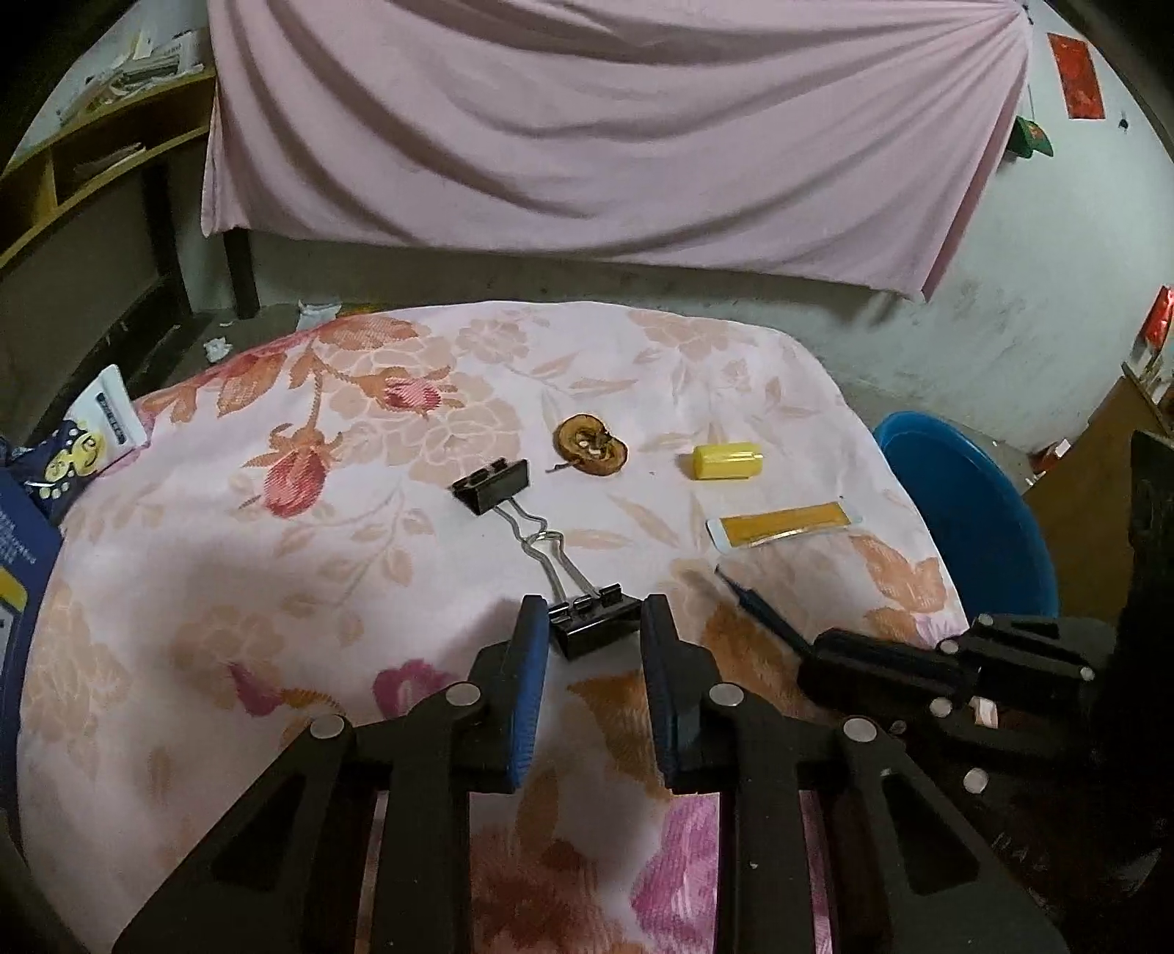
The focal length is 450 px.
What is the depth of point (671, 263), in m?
0.891
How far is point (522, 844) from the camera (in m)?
0.081
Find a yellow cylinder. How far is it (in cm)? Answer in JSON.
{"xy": [726, 461], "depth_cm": 19.1}
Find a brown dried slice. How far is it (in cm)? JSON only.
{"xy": [591, 456], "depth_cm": 18.3}
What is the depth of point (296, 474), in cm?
13.9
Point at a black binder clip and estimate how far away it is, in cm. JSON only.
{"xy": [591, 627], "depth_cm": 11.8}
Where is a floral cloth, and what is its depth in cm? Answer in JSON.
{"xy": [293, 587], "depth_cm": 10.9}
